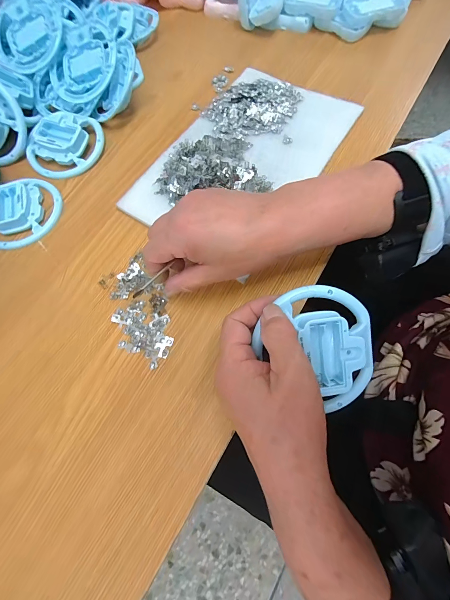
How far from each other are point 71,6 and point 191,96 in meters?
0.218

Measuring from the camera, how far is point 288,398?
172 mm

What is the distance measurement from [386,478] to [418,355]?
13.0 cm

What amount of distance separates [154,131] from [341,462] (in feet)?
1.612

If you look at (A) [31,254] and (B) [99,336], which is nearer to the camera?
(B) [99,336]

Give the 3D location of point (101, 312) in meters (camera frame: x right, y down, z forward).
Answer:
(-0.130, 0.013, 0.295)

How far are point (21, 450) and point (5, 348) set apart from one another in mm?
101

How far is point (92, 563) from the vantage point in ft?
0.722

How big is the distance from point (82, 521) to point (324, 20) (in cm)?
73.8

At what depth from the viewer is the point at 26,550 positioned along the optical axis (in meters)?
0.223

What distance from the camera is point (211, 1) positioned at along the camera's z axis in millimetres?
495

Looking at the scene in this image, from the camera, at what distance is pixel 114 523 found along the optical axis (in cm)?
22.7

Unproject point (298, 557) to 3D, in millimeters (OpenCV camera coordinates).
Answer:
(44, 155, 169)

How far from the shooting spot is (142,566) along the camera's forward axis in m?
0.215

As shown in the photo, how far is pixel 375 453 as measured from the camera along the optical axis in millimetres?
296

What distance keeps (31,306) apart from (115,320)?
9.9 cm

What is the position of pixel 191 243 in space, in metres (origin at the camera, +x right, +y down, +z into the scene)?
(-0.026, -0.044, 0.218)

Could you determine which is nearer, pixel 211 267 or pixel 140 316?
pixel 211 267

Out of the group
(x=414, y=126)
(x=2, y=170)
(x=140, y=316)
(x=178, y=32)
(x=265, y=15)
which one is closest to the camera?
(x=140, y=316)

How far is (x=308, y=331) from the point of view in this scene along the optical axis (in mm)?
207

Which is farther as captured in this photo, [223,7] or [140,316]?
[223,7]

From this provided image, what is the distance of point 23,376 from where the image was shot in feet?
0.898

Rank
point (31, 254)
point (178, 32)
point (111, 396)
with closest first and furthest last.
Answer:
point (111, 396)
point (31, 254)
point (178, 32)
